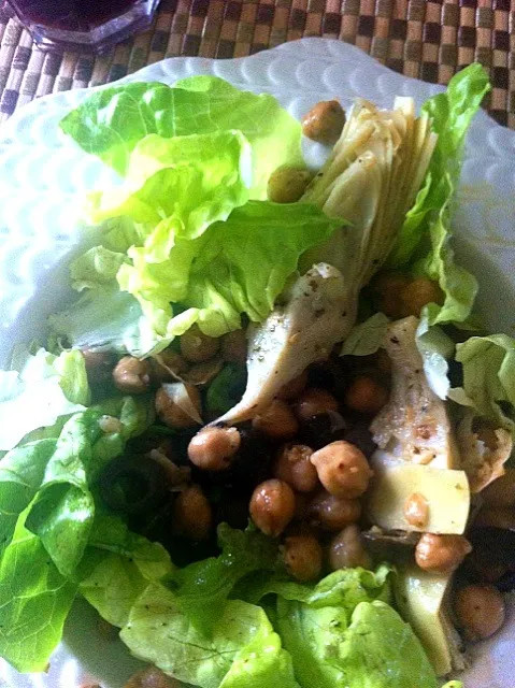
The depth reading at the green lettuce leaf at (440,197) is 0.265 m.
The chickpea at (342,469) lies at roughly 0.240 m from the camera.
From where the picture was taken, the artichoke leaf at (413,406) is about 0.254 m away.
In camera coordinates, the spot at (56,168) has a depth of 0.284 m.
